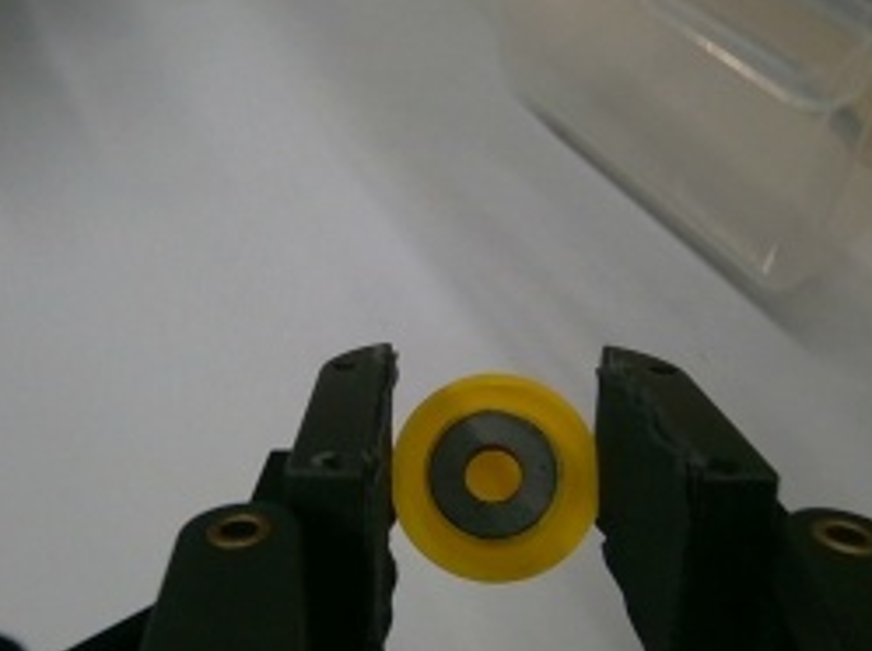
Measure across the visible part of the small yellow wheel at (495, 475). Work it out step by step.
Real size: about 2.3 cm
Edge pixels: (495, 376), (495, 579)
Size in pixels = 579 - 376 = 203 px
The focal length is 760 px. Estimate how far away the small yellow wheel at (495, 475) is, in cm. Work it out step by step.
Depth = focal length * real size / size in pixels = 760 * 2.3 / 203 = 8.6 cm
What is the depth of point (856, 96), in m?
0.121
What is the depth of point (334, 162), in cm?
26.1
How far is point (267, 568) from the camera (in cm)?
6.2
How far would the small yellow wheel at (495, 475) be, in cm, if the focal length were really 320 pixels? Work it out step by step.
Depth = focal length * real size / size in pixels = 320 * 2.3 / 203 = 3.6 cm
